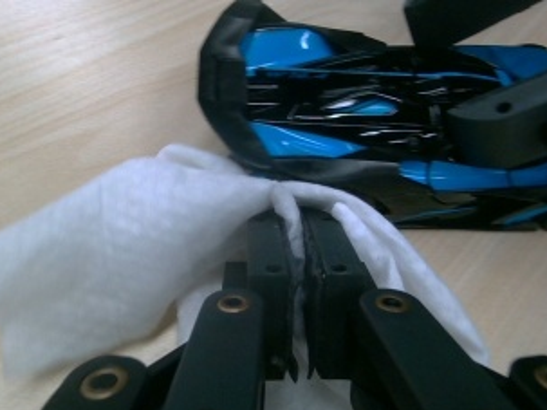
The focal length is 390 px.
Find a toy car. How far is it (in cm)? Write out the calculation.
Location: (331, 103)
Endpoints: (402, 227), (430, 48)
Apparent span = sqrt((430 - 402)^2 + (227 - 48)^2) = 181 px
Real span ≈ 5.7 cm
Depth = focal length * real span / apparent span = 390 * 5.7 / 181 = 12.3 cm
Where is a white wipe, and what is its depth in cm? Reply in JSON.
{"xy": [121, 251], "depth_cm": 7.9}
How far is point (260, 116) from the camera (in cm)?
11.1
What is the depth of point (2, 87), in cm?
13.9
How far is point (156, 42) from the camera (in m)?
0.16
